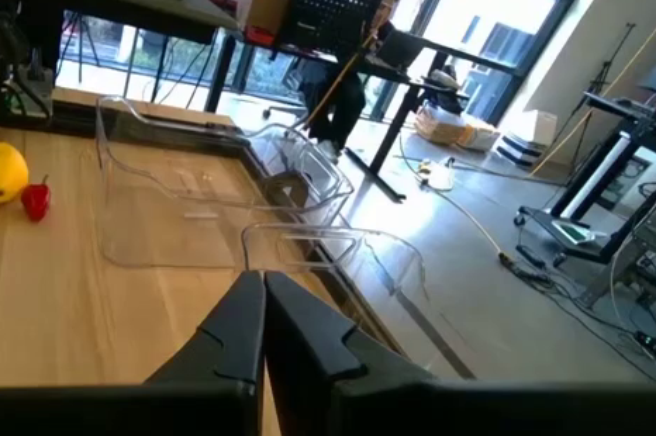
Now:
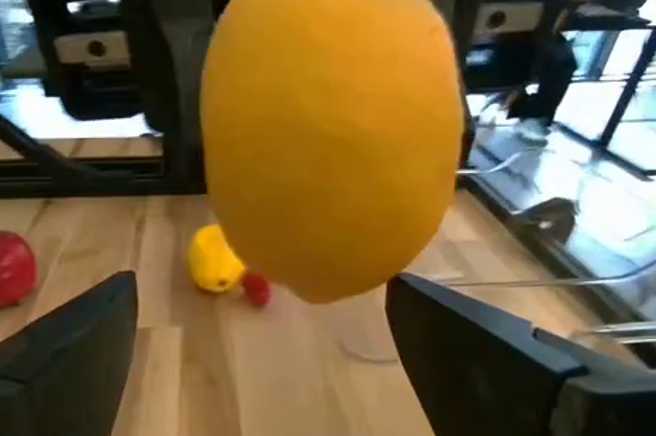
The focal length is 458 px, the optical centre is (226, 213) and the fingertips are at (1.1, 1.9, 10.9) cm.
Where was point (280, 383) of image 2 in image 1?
[41, 277]
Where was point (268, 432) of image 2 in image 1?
[20, 309]
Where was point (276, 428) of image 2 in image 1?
[29, 306]
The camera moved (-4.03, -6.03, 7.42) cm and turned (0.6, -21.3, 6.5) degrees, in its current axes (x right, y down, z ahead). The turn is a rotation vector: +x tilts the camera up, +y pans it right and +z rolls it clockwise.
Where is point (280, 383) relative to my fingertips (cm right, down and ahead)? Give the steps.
Same point in image 1: (41, 277)
Lens distortion: small
Without the rotation = (41, 277) rotated by (-0.6, 21.3, -6.5) degrees = (228, 287)
Parallax in y = 287 − 383 = -96 px
Pixels from centre = 287 − 213 = 74 px
Depth = (focal length × move down − pixels from centre × move ahead) ÷ parallax = (458 × (-6.03) − 74 × 7.42) ÷ (-96) = (-2761.74 − 549.08) ÷ (-96) = -3310.82 ÷ (-96) = 34.5 cm
Right of the camera = (x − centre x) × depth ÷ focal length = (280 − 226) × 34.5 ÷ 458 = 4.1 cm
Down from the camera = (y − centre y) × depth ÷ focal length = (383 − 213) × 34.5 ÷ 458 = 12.8 cm
From the fingertips = (right, down, depth) − fingertips = (4.1, 12.8, 34.5) − (1.1, 1.9, 10.9) = (3.0, 10.9, 23.6) cm
Between the fingers? no
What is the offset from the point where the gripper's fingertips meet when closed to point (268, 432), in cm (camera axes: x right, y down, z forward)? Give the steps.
Same point in image 1: (20, 309)
Lens distortion: small
Without the rotation = (20, 309) rotated by (-0.6, 21.3, -6.5) degrees = (213, 318)
Parallax in y = 318 − 432 = -114 px
Pixels from centre = 318 − 213 = 105 px
Depth = (focal length × move down − pixels from centre × move ahead) ÷ parallax = (458 × (-6.03) − 105 × 7.42) ÷ (-114) = (-2761.74 − 779.1) ÷ (-114) = -3540.84 ÷ (-114) = 31.1 cm
Right of the camera = (x − centre x) × depth ÷ focal length = (268 − 226) × 31.1 ÷ 458 = 2.9 cm
Down from the camera = (y − centre y) × depth ÷ focal length = (432 − 213) × 31.1 ÷ 458 = 14.9 cm
From the fingertips = (right, down, depth) − fingertips = (2.9, 14.9, 31.1) − (1.1, 1.9, 10.9) = (1.8, 13.0, 20.2) cm
Between the fingers? no
